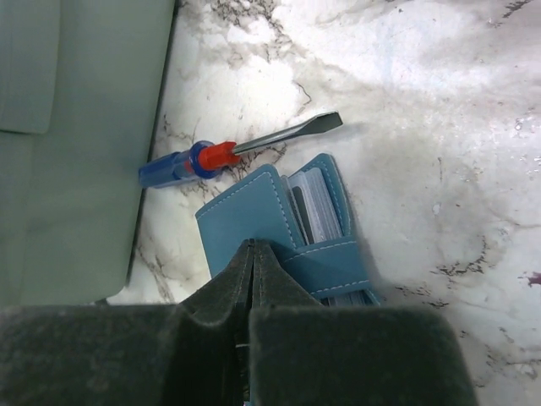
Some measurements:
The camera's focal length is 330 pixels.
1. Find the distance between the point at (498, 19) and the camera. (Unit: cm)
~10.2cm.
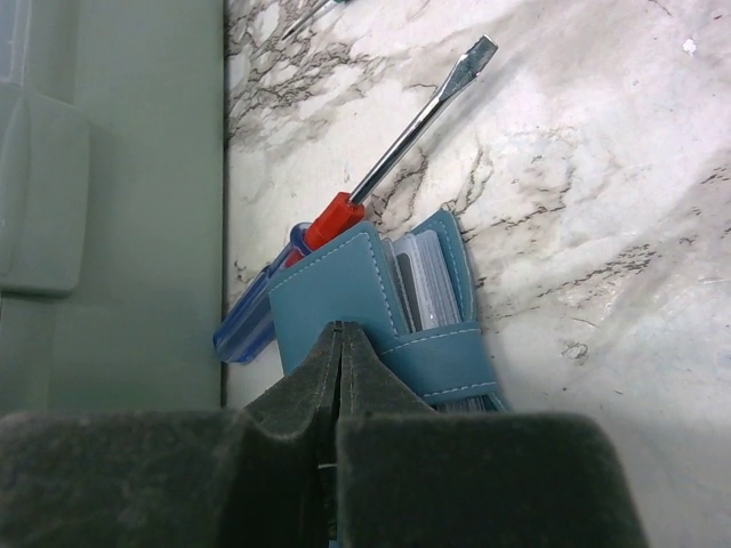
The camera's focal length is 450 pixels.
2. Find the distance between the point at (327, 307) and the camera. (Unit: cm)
~15.1cm.
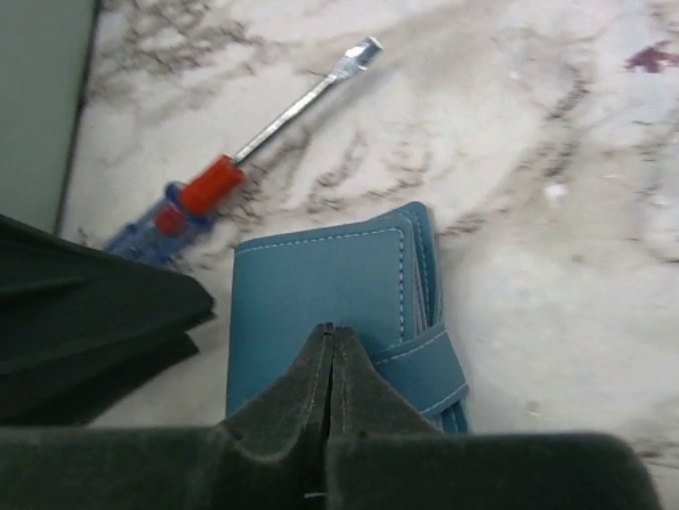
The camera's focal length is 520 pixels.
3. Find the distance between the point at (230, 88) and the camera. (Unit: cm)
~22.8cm.
